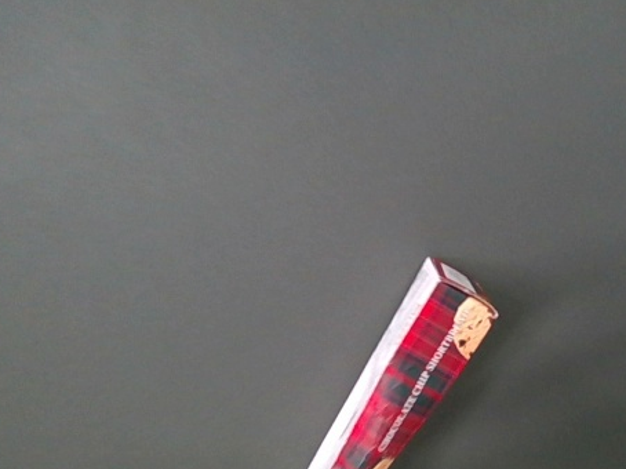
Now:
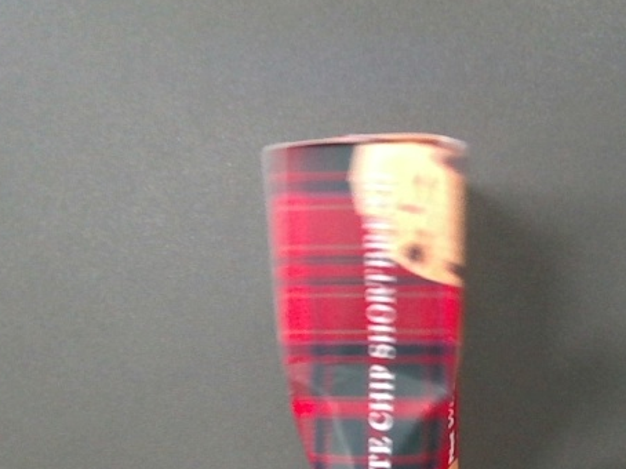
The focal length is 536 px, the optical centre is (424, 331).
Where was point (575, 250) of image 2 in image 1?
[471, 283]
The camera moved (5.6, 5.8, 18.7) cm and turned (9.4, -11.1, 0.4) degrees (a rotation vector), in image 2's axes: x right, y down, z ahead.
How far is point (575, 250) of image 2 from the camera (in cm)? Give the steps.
Same point in image 1: (471, 283)
Lens distortion: small
With the camera's turn undone = (471, 283) rotated by (-9.4, 11.1, -0.4) degrees = (579, 371)
Shift in y = 371 - 250 = 121 px
Pixels from centre = 371 - 331 = 40 px
Depth = (focal length * move down - pixels from centre * move ahead) / shift = (536 * 5.8 - 40 * 18.7) / 121 = (3108.8 - 748) / 121 = 2360.8 / 121 = 19.5 cm
